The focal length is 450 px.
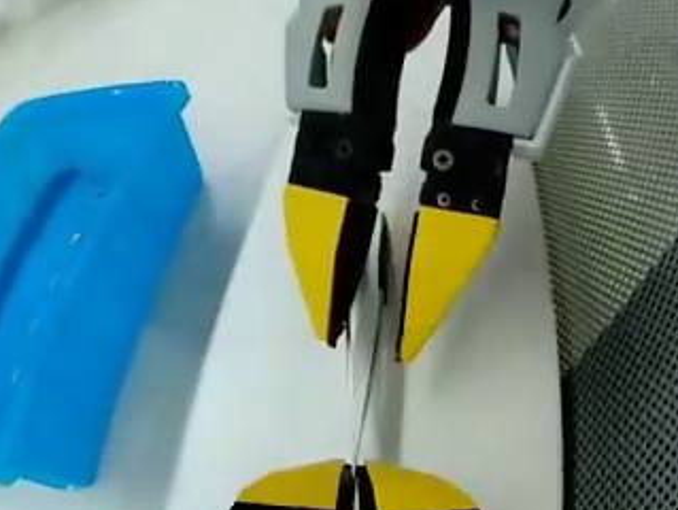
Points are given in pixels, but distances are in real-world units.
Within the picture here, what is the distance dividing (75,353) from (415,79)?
0.728 ft

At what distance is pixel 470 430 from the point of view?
0.134 meters

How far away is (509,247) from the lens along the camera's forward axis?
172 mm

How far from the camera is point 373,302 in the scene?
16.5cm

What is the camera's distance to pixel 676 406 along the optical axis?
12.2 centimetres

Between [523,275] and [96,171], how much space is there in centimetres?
21.7

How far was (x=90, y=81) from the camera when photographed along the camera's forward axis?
0.293 m

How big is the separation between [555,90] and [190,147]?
0.152 meters

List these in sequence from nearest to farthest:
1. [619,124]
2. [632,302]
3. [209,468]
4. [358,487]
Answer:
[358,487] → [209,468] → [632,302] → [619,124]

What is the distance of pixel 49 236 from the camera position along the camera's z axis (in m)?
0.197

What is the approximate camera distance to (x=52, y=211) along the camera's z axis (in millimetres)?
207

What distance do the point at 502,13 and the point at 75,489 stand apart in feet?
0.681

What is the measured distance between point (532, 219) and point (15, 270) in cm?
24.9

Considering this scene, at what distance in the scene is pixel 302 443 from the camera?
137 mm

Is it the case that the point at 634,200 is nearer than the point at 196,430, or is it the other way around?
the point at 196,430

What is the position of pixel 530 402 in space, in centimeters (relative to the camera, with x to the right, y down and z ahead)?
(6.4, 5.0, 13.6)

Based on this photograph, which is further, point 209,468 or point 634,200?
point 634,200

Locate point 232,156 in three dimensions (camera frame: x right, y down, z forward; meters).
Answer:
(-0.054, -0.050, 0.219)

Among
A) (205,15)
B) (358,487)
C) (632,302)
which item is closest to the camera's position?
(358,487)

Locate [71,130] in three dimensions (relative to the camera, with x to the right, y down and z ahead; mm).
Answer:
(-141, -63, 198)

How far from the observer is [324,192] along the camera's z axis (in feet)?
0.400

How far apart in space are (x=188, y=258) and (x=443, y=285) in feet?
0.380

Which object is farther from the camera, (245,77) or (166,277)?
(245,77)
